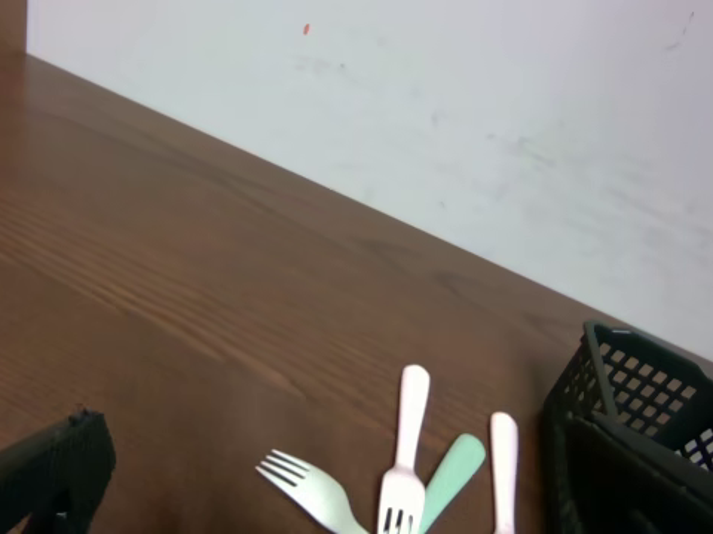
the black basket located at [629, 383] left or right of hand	right
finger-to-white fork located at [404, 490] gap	9.2in
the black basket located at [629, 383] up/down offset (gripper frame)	7.1in down
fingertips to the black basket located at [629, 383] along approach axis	9.2in
